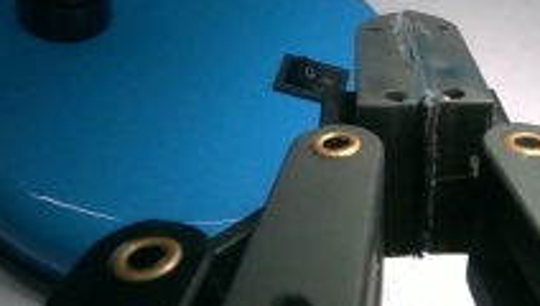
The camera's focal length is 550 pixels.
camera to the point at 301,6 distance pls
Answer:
The point at 301,6 is at a depth of 19.1 centimetres.
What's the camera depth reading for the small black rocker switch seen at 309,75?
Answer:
Seen from the camera, the small black rocker switch seen at 309,75 lies at a depth of 17.0 centimetres.
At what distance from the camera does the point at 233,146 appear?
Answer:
The distance from the camera to the point at 233,146 is 15.5 centimetres.
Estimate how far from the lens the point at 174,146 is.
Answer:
From the look of it, the point at 174,146 is 15.3 centimetres from the camera.
